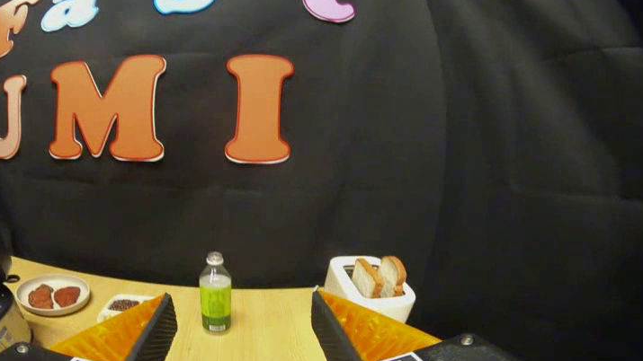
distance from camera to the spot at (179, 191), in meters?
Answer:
0.672 meters.
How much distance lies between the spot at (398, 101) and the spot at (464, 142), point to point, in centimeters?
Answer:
Roughly 25.0 centimeters in a straight line.
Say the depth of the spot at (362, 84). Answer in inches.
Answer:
Somewhere near 30.0 inches.
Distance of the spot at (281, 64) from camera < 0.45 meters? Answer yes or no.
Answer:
no
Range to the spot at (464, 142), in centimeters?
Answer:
It's roughly 80.2 centimeters from the lens.
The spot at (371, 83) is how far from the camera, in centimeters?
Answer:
Roughly 77.0 centimeters from the viewpoint.
